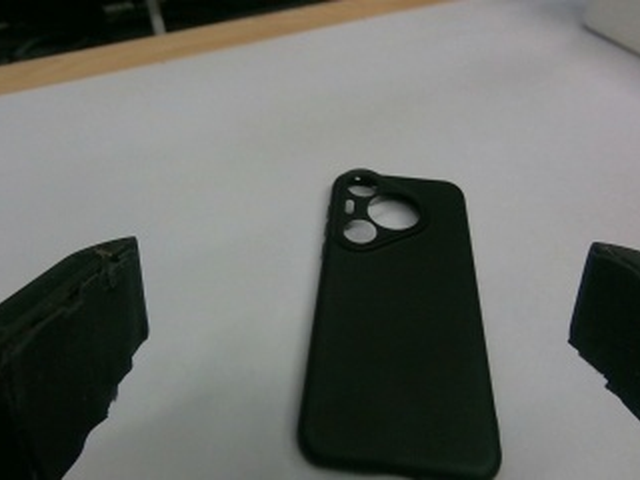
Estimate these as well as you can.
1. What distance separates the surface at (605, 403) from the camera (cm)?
18.5 centimeters
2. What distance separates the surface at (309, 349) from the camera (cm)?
19.1 centimeters
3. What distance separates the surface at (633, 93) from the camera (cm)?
35.1 centimeters
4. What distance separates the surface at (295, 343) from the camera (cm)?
20.1 centimeters
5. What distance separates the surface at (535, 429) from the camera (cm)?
17.8 centimeters
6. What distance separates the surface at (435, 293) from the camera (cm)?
20.9 centimeters
